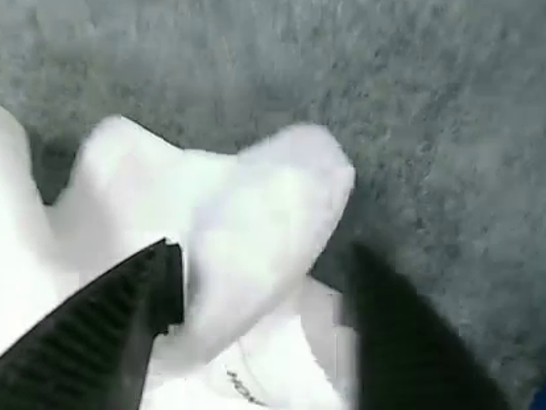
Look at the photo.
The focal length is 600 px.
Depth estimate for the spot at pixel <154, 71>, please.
18.4 cm
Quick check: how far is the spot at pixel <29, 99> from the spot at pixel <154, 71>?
4.2 cm
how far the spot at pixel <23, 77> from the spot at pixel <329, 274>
12.0 cm
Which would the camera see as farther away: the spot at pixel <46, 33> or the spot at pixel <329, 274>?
the spot at pixel <329, 274>
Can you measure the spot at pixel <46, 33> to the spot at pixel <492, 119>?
14.1 cm
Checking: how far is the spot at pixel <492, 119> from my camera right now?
19.3 cm
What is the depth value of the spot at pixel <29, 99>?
18.6 cm
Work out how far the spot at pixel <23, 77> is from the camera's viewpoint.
18.4 cm
